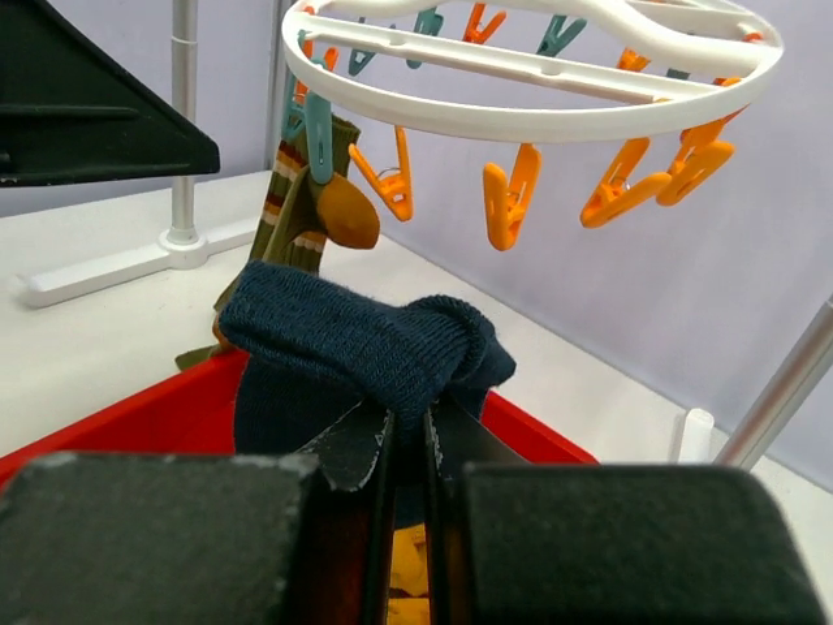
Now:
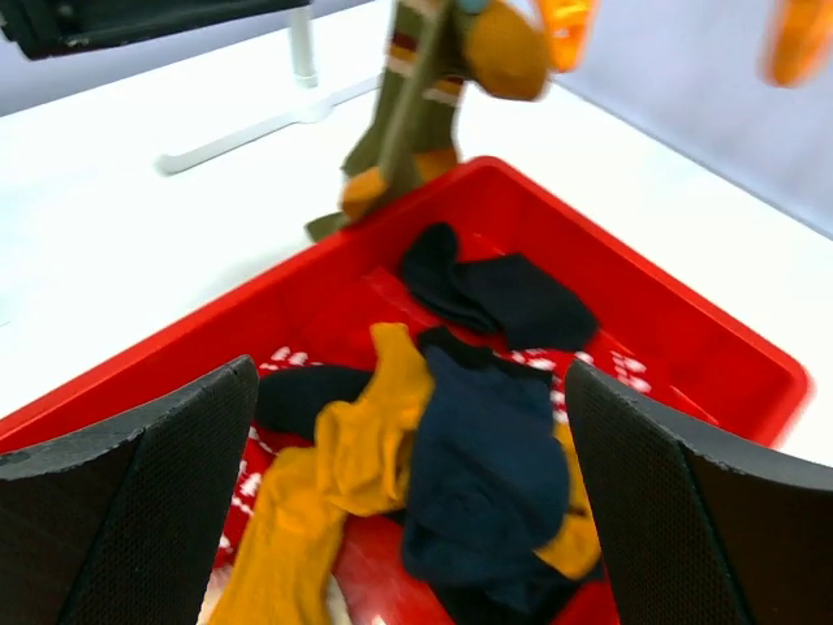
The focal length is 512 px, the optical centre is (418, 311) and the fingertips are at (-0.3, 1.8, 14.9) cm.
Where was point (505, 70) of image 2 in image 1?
[346, 225]
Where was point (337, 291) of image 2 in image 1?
[206, 414]
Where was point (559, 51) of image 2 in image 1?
[394, 210]
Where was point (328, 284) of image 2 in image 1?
[198, 407]
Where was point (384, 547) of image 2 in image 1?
out of view
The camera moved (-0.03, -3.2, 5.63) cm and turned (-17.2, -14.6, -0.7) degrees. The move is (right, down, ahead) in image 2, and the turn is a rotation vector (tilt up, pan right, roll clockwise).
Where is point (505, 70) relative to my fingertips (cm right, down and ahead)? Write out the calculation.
Same point in image 1: (346, 225)
Lens distortion: too large to triangulate
Depth by eye ≈ 26.4 cm
Right of the camera = (x - centre x) · depth / focal length = (505 - 418) · 26.4 / 512 = 4.5 cm
Down from the camera = (y - centre y) · depth / focal length = (70 - 311) · 26.4 / 512 = -12.4 cm
From the fingertips = (right, down, depth) - fingertips = (4.5, -12.4, 26.4) - (-0.3, 1.8, 14.9) = (4.8, -14.2, 11.5) cm
Between the fingers? no
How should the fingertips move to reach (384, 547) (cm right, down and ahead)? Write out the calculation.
Same point in image 1: out of view, so can't triangulate
Depth by eye ≈ 29.9 cm
Right of the camera = (x - centre x) · depth / focal length = (384 - 418) · 29.9 / 512 = -2.0 cm
Down from the camera = (y - centre y) · depth / focal length = (547 - 311) · 29.9 / 512 = 13.8 cm
From the fingertips = (right, down, depth) - fingertips = (-2.0, 13.8, 29.9) - (-0.3, 1.8, 14.9) = (-1.7, 12.0, 15.0) cm
Between the fingers? no
